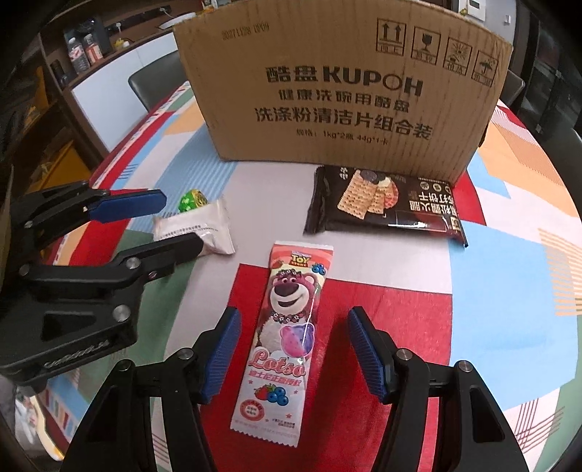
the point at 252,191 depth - 185 mm
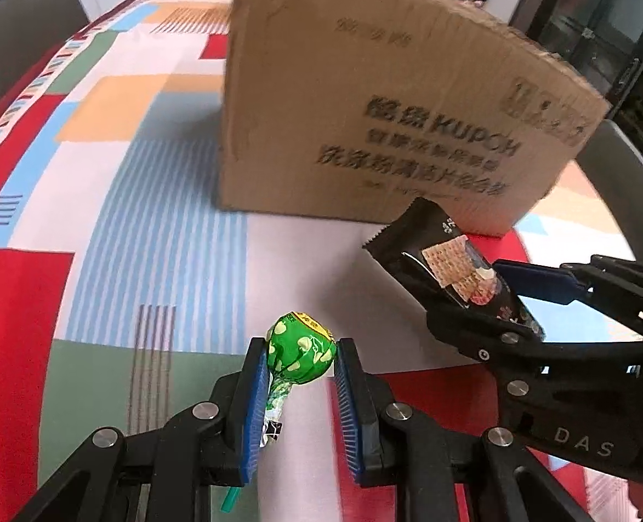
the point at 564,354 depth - 92 mm
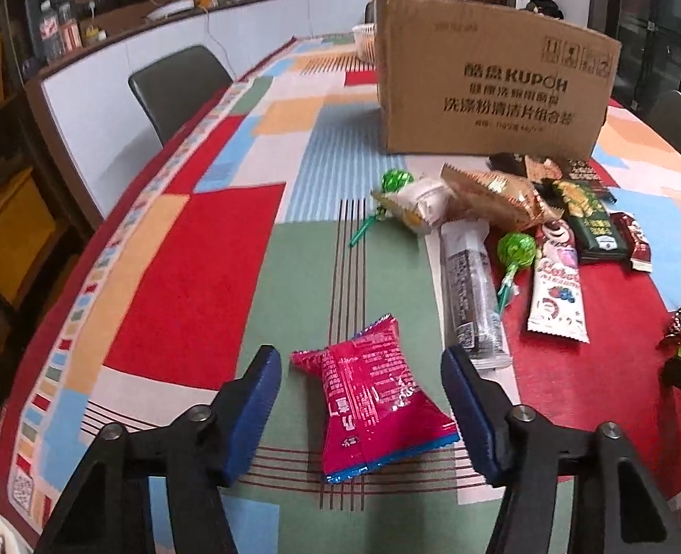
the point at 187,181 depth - 302 mm
